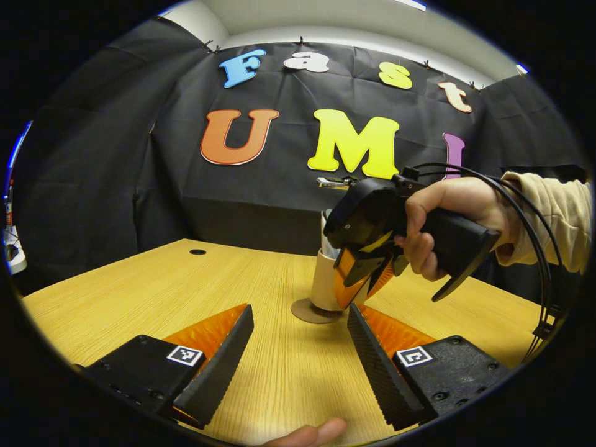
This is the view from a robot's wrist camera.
Give the depth of the coaster relative to the camera.
Approximately 0.301 meters.
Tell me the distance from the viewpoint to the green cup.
Not in this picture.
how far away is the cup from the camera in this shot
Approximately 0.281 meters.
